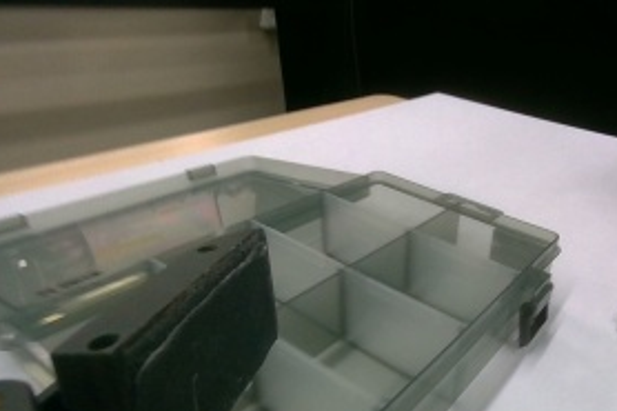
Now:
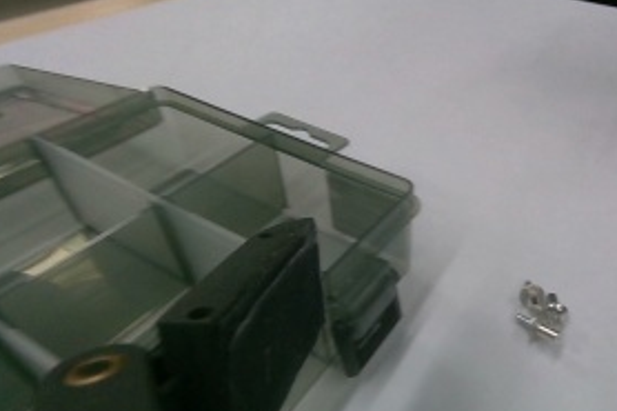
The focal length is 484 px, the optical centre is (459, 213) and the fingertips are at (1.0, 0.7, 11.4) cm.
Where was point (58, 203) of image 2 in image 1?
[318, 234]
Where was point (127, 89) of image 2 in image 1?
[349, 173]
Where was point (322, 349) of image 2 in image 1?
[503, 330]
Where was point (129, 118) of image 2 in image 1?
[357, 191]
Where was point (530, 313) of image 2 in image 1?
out of view
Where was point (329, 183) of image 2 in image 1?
[494, 235]
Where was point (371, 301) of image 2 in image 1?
[542, 296]
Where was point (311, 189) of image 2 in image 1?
[475, 241]
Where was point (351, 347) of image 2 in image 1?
[529, 322]
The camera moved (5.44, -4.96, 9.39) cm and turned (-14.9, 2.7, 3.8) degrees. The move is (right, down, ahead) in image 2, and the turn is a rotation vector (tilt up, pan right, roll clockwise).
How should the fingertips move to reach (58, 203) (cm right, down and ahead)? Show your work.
In image 1: (318, 234)
Lens distortion: small
With the camera's turn undone = (318, 234) rotated by (14.9, -2.7, -3.8) degrees = (287, 116)
Shift in x = 287 - 58 = 229 px
Pixels from centre = 287 - 459 = -172 px
Depth = (focal length · move right - pixels from centre · move ahead) / shift = (484 · 5.44 - (-172) · 9.39) / 229 = (2632.96 - (-1615.08)) / 229 = 4248.04 / 229 = 18.6 cm
Right of the camera ≈ -15.6 cm
Down from the camera ≈ -0.4 cm
From the fingertips = (right, down, depth) - fingertips = (-15.6, -0.4, 18.6) - (1.0, 0.7, 11.4) = (-16.6, -1.1, 7.2) cm
Is that point where the fingertips would close? no
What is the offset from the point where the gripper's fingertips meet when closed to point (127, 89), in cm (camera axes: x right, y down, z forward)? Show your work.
In image 1: (349, 173)
Lens distortion: small
With the camera's turn undone = (349, 173) rotated by (14.9, -2.7, -3.8) degrees = (311, 48)
Shift in x = 311 - 127 = 184 px
Pixels from centre = 311 - 459 = -148 px
Depth = (focal length · move right - pixels from centre · move ahead) / shift = (484 · 5.44 - (-148) · 9.39) / 184 = (2632.96 - (-1389.72)) / 184 = 4022.68 / 184 = 21.9 cm
Right of the camera ≈ -15.3 cm
Down from the camera ≈ -5.6 cm
From the fingertips = (right, down, depth) - fingertips = (-15.3, -5.6, 21.9) - (1.0, 0.7, 11.4) = (-16.3, -6.3, 10.5) cm
Is that point where the fingertips would close? no
